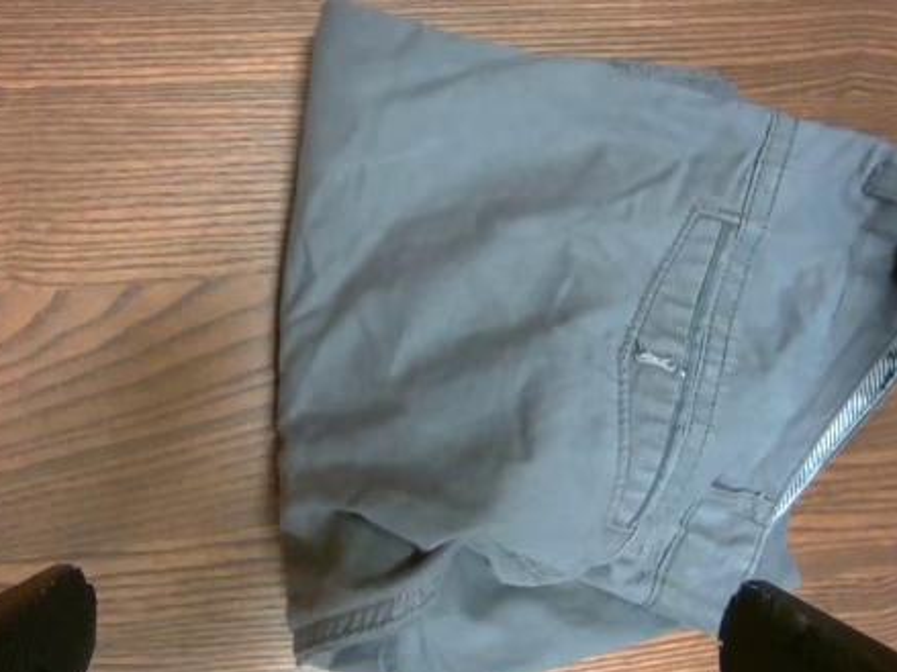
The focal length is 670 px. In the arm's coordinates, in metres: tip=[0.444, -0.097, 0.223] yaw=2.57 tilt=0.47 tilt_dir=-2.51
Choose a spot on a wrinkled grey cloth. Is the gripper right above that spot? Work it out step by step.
Wrinkled grey cloth: at (603, 329)
Spot straight below the gripper: (328, 437)
Gap right in the image ≈ 0.115 m
Gap up in the image ≈ 0.048 m
Image right, in the arm's axes = (cos(yaw), sin(yaw)) = (cos(2.57), sin(2.57)) = (-0.841, 0.541)
Image up, in the arm's axes = (-sin(yaw), cos(yaw)) = (-0.541, -0.841)
Move = gap right × image right + gap up × image up = 0.115 × (-0.841, 0.541) + 0.048 × (-0.541, -0.841) = (-0.123, 0.022) m
Target = tip + move = (0.444, -0.097) + (-0.123, 0.022) = (0.321, -0.075) m
Distance to move = √((-0.123)² + 0.022²) = 0.125 m
Lined up (within 0.02 m)? 0.125 ≥ 0.02, so no
